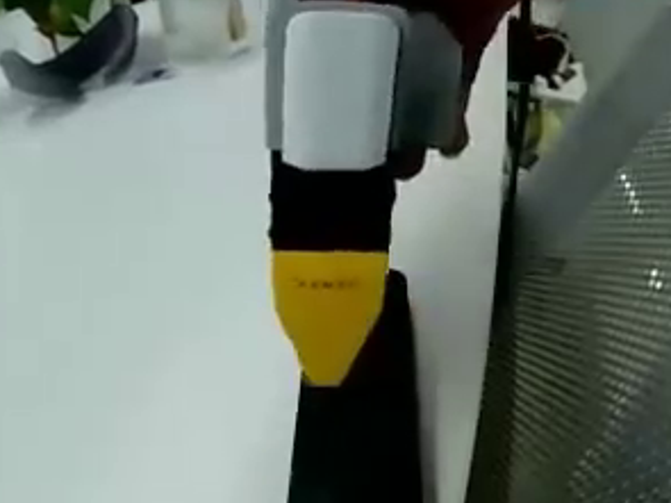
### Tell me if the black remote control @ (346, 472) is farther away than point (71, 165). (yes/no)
No.

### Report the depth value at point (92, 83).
~19.1 inches.

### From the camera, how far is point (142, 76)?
~19.6 inches.

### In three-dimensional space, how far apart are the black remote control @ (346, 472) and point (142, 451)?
~3.0 inches.

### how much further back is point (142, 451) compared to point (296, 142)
~2.3 inches.

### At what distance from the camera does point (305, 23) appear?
~3.0 inches.

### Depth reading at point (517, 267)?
~8.3 inches.

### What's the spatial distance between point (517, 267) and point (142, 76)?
~18.5 inches.

